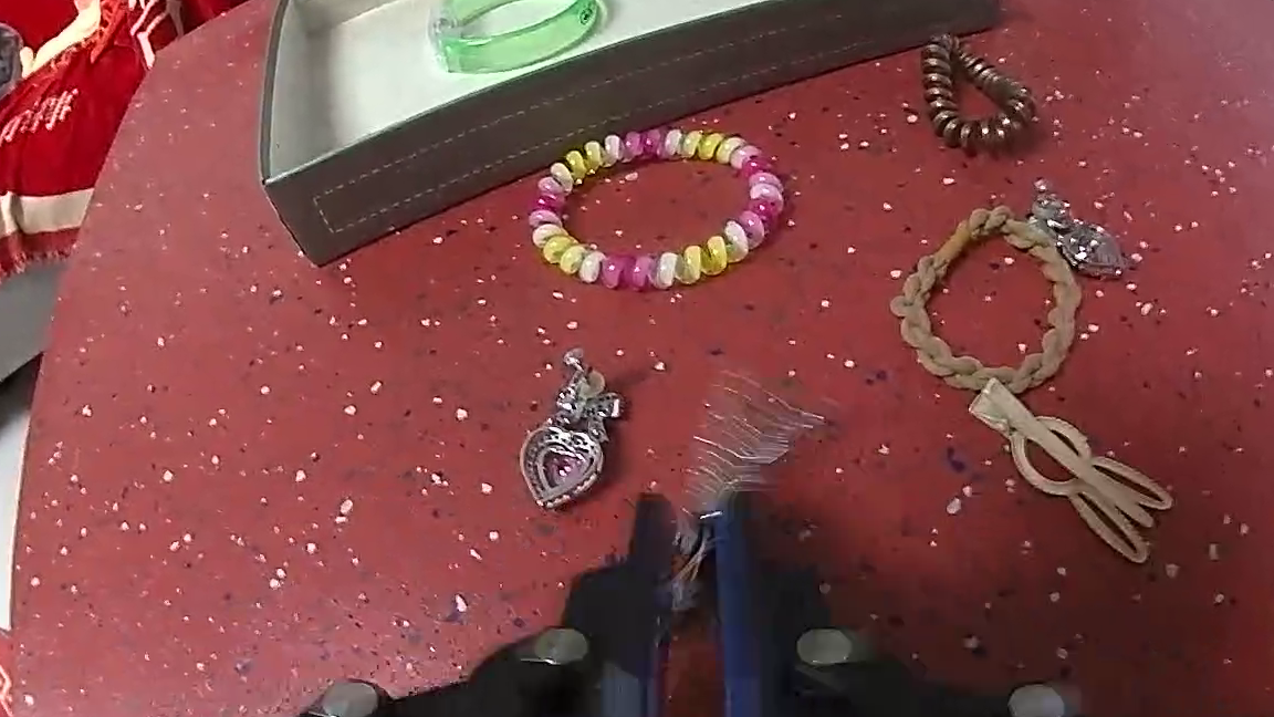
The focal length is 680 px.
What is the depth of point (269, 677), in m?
0.12
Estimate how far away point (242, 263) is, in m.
0.20
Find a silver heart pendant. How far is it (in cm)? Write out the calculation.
Position in the image: (563, 461)
Endpoints: (524, 479), (601, 441)
Size in pixels = sqrt((601 - 524)**2 + (479 - 441)**2) = 86 px
True size ~ 1.9 cm
Distance from the camera = focal length * true size / size in pixels = 680 * 1.9 / 86 = 15.0 cm
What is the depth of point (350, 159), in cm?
17.3
